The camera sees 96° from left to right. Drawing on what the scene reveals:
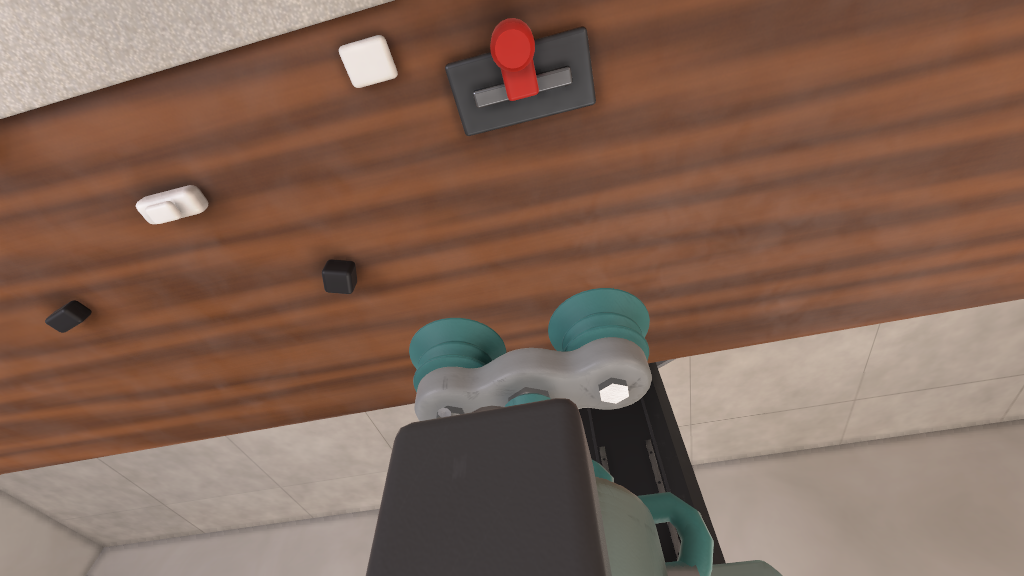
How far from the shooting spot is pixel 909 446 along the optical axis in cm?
184.1

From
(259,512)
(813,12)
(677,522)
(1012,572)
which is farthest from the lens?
(259,512)

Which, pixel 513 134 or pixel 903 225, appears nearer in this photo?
pixel 513 134

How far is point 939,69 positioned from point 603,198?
0.250 m

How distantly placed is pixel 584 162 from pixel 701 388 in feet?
5.021

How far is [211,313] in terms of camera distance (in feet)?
1.519

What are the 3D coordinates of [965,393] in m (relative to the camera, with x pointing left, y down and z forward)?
(-1.693, 0.394, 1.718)

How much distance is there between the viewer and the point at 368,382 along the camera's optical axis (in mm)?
530

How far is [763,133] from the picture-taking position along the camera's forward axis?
357 millimetres

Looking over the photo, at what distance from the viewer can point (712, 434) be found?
185.8cm

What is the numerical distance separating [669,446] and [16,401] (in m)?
0.961

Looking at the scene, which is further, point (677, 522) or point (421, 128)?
point (421, 128)

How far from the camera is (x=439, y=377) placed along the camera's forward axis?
13.5 cm

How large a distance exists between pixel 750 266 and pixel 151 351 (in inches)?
24.50

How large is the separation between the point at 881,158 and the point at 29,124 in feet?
2.171

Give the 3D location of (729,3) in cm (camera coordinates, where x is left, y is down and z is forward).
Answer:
(-14.4, -18.8, 30.4)

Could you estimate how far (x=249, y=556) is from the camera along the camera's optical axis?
2.167m

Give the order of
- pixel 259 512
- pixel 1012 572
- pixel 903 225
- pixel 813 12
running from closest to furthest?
pixel 813 12 → pixel 903 225 → pixel 1012 572 → pixel 259 512

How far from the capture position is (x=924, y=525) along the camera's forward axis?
1629 millimetres

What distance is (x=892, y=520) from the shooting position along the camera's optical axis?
166.4cm

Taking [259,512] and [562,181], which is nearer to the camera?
[562,181]

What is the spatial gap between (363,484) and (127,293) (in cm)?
185.8

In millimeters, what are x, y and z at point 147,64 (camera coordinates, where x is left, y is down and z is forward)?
(249, -153, 315)
